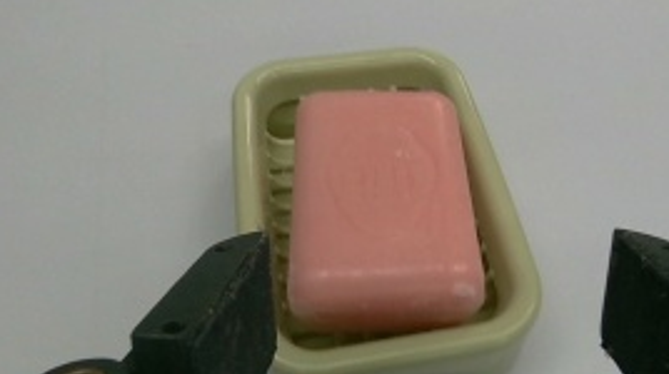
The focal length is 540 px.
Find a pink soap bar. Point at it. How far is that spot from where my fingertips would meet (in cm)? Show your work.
Where the fingertips would meet: pixel (430, 273), depth ≈ 11.4 cm
Pink soap bar: pixel (385, 268), depth ≈ 14.3 cm
Ahead = object depth - fingertip depth = 14.3 - 11.4 = 2.9 cm
Right of the fingertips ≈ -0.9 cm
Down from the fingertips ≈ 0.1 cm
Straight-line distance = √(ahead² + right² + down²) = √(2.9² + (-0.9)² + 0.1²) = 3.0 cm
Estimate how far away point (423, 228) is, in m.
0.149
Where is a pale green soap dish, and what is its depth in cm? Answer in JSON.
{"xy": [338, 370], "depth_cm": 14.4}
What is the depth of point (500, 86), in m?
0.243
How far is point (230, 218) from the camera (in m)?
0.202
